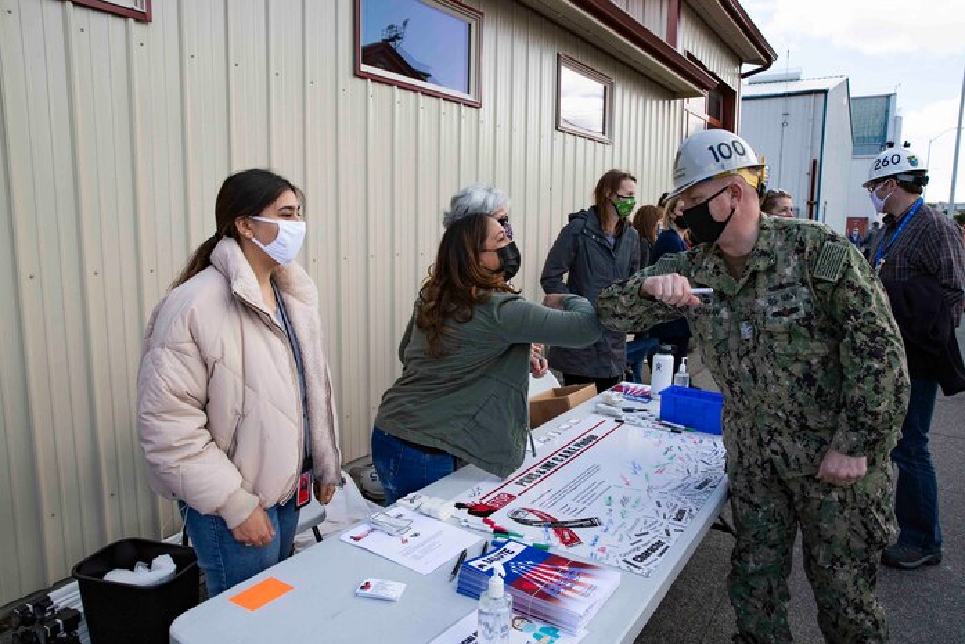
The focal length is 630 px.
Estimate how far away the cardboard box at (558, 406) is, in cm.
325.6
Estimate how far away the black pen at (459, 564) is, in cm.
159.2
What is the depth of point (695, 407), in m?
2.789
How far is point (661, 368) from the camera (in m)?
3.303
